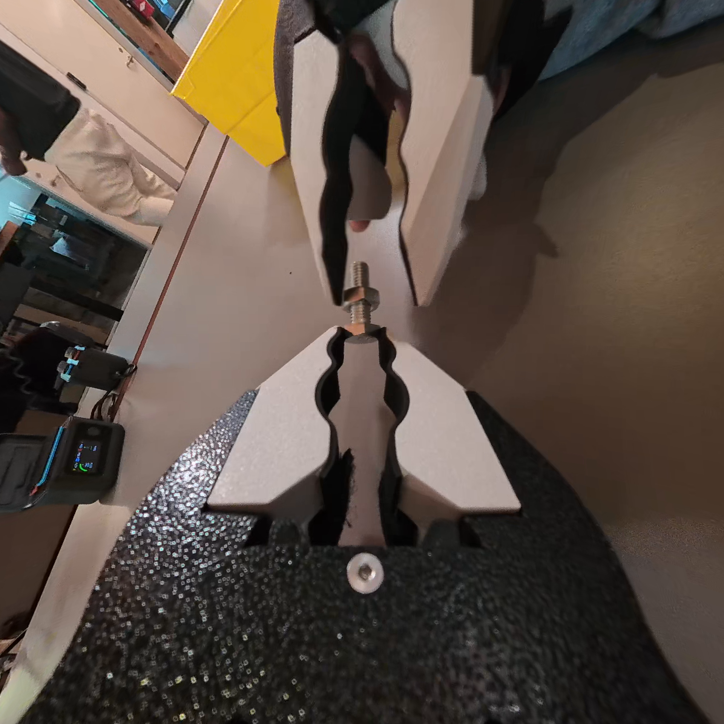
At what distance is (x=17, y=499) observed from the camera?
11.19 inches

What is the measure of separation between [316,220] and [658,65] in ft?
0.54

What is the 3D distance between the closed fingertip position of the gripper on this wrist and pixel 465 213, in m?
0.09

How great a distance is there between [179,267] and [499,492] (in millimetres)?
504

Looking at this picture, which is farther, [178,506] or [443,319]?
[443,319]

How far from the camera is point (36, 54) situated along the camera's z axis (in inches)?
112.50

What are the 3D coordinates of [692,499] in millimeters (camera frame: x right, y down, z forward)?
(91, 38, 84)

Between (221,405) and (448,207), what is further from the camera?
(221,405)

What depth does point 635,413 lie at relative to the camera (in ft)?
0.32

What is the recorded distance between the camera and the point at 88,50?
3200 millimetres

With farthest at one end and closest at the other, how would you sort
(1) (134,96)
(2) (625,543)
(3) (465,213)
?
(1) (134,96) > (3) (465,213) > (2) (625,543)

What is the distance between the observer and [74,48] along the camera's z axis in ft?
10.18

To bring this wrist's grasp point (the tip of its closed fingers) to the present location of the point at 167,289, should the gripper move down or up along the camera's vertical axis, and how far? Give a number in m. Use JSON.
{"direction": "up", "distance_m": 0.088}

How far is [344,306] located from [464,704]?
126 millimetres

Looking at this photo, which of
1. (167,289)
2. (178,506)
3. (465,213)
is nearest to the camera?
(178,506)

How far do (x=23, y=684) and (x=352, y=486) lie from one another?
1.286ft

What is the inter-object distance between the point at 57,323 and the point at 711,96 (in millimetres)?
558

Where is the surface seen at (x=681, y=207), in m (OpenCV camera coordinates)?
(0.114, -0.055, 0.109)

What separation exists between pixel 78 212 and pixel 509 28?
4460 millimetres

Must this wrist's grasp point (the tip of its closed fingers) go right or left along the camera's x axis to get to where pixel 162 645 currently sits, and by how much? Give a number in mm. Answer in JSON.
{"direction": "left", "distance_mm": 28}

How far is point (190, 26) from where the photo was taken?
123.06 inches

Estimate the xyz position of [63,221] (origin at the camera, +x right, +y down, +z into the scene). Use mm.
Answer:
(-3000, -1417, 3057)

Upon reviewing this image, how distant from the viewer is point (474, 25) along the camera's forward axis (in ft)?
0.27

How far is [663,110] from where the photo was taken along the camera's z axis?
0.12 meters

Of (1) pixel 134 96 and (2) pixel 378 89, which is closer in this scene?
(2) pixel 378 89

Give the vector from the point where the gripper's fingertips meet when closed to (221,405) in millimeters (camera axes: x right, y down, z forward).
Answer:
(-113, 50, 90)

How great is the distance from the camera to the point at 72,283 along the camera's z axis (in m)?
3.11
